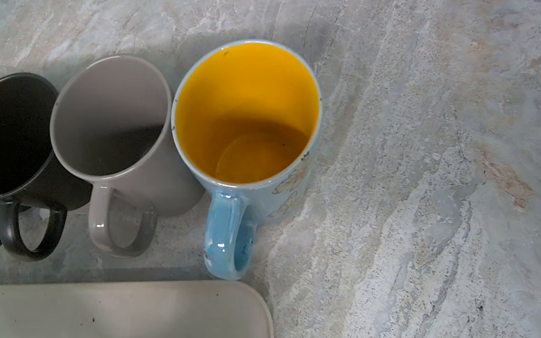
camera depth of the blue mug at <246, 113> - 25.5 centimeters
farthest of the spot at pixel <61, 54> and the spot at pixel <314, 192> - The spot at pixel <61, 54>
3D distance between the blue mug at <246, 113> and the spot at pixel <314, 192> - 8.6 centimeters
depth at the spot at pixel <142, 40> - 33.4 centimeters
